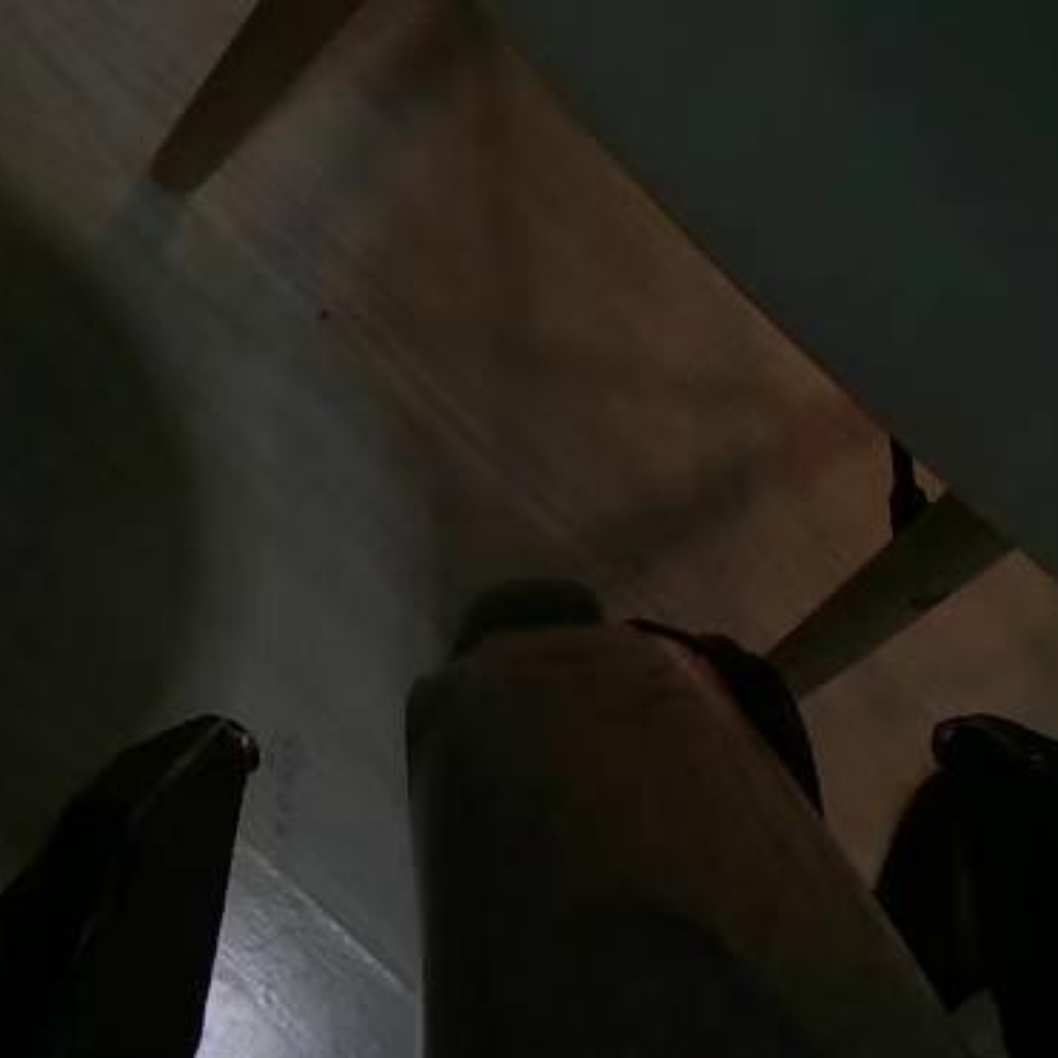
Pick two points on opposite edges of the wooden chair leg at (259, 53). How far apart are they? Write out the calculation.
Real span: about 2.8 cm
Endpoints: (237, 34), (293, 83)
Apparent span = sqrt((293 - 237)^2 + (83 - 34)^2) = 74 px
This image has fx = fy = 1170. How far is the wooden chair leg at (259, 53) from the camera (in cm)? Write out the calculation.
Distance = focal length * real span / apparent span = 1170 * 2.8 / 74 = 44.3 cm
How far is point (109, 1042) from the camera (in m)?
0.078
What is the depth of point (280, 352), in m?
0.516
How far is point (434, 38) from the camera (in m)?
0.532
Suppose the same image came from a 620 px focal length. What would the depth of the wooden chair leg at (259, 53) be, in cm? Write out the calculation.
Distance = focal length * real span / apparent span = 620 * 2.8 / 74 = 23.5 cm
